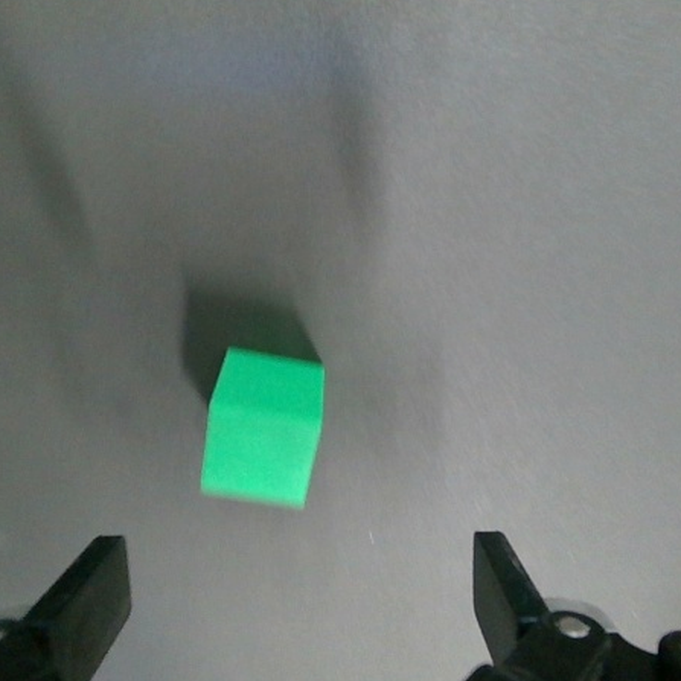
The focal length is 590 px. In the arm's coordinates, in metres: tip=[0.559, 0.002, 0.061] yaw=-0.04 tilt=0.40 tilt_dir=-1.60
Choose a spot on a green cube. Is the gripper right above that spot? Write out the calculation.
Green cube: pixel (265, 404)
Spot straight below the gripper: (307, 497)
Offset right in the picture ≈ -0.011 m
Offset up in the picture ≈ 0.033 m
Picture right, in the arm's axes = (cos(yaw), sin(yaw)) = (cos(-0.04), sin(-0.04)) = (0.999, -0.040)
Picture up, in the arm's axes = (-sin(yaw), cos(yaw)) = (0.040, 0.999)
Move = offset right * picture right + offset up * picture up = -0.011 * (0.999, -0.040) + 0.033 * (0.040, 0.999) = (-0.010, 0.033) m
Target = tip + move = (0.559, 0.002) + (-0.010, 0.033) = (0.549, 0.035) m
Distance to move = sqrt((-0.010)^2 + 0.033^2) = 0.034 m
Lined up (within 0.02 m)? 0.034 >= 0.02, so no
